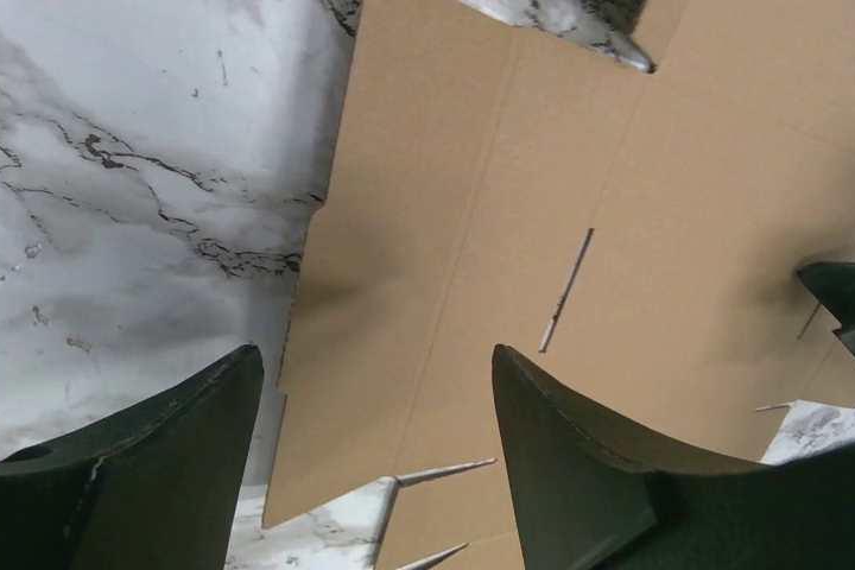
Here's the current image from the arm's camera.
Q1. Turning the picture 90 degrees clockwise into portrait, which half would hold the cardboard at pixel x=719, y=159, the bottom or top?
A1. bottom

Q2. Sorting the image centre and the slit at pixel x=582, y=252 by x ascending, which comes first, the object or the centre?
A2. the centre

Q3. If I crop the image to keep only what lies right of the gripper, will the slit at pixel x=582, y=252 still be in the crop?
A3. yes

